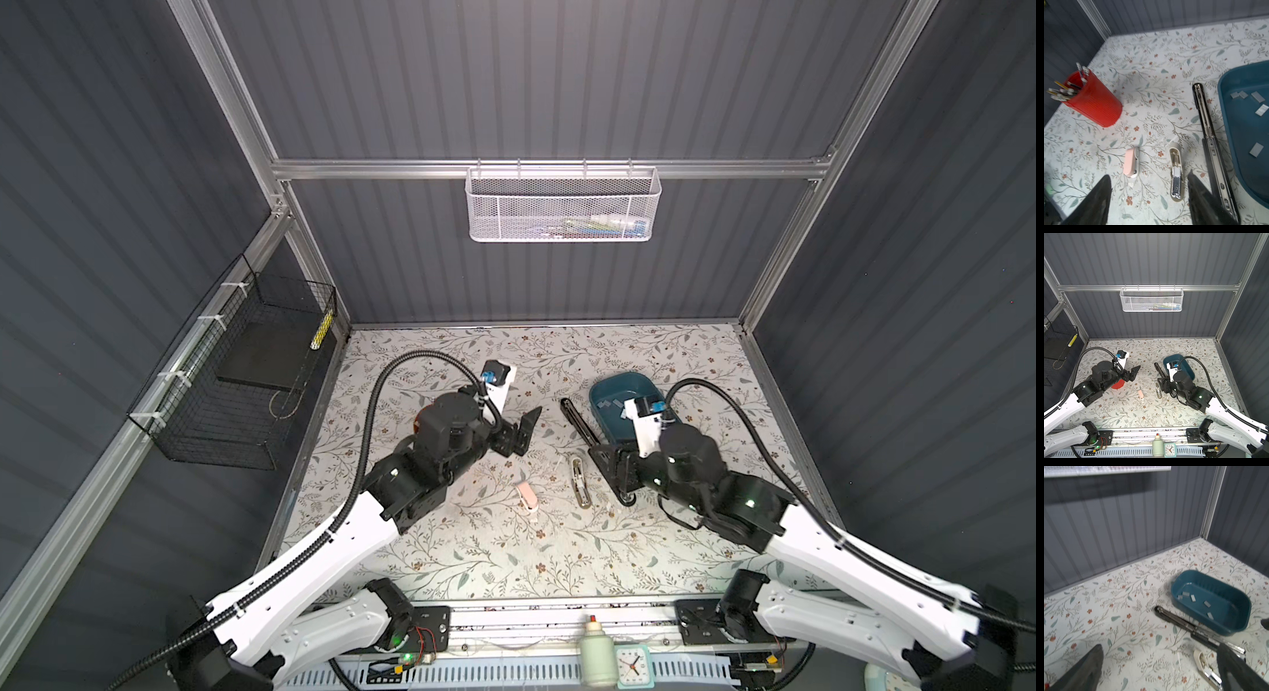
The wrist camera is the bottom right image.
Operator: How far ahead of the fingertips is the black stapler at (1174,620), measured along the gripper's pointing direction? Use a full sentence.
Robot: The forward distance from the fingertips along the tool axis to the black stapler at (1174,620) is 24.1 centimeters.
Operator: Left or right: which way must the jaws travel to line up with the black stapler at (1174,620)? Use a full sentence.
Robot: From the hand's current position, the black stapler at (1174,620) is to the right.
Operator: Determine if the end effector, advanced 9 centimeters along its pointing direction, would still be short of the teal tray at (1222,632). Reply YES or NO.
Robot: YES
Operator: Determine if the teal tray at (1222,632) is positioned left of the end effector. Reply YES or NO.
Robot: NO
